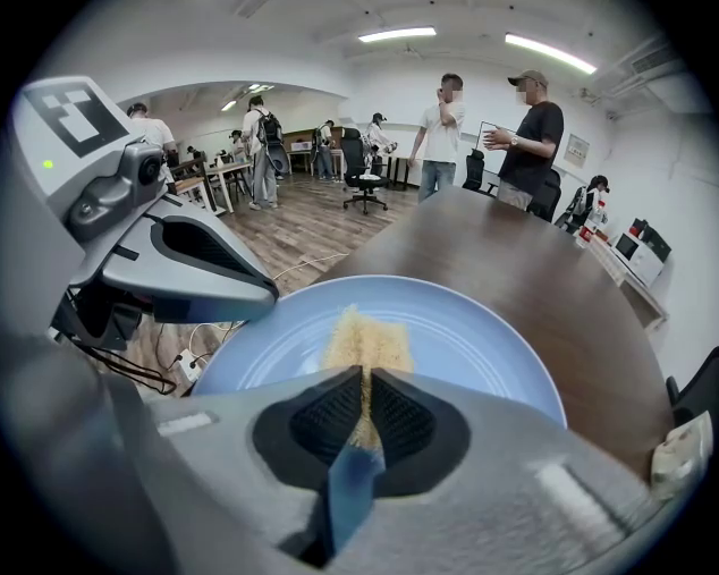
Question: I want the depth gap: how far behind the plate at pixel (483, 336) is the surface at (333, 270) in cm?
Answer: 9.0 cm

Question: Does the surface at (313, 364) sit beyond the 18 cm mark from the camera? Answer yes or no.
Answer: No

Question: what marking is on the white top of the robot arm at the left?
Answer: It has a black and white blocky square marker, like a fiducial tag.

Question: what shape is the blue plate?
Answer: The plate is round.

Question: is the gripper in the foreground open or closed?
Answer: Closed on something

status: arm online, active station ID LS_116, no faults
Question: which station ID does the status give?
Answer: The active station ID is LS_116.

Question: Give the 3D distance separating the surface at (313, 364) and the plate at pixel (483, 336). I need it in cm.
Answer: 14.7 cm

